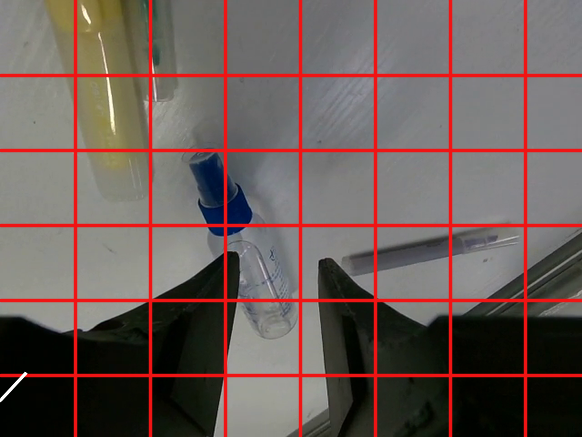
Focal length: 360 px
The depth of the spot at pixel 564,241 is 26.6 centimetres.
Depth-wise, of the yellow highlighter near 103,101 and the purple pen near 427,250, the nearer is the yellow highlighter.
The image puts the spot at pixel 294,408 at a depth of 37.1 centimetres.
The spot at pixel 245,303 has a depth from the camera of 20.8 centimetres.
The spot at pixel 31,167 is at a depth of 16.2 centimetres.
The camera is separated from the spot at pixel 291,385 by 33.8 centimetres.
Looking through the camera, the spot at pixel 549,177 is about 22.1 centimetres away.
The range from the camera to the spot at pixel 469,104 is 17.9 centimetres.
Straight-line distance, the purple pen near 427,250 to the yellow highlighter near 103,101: 20.2 centimetres.
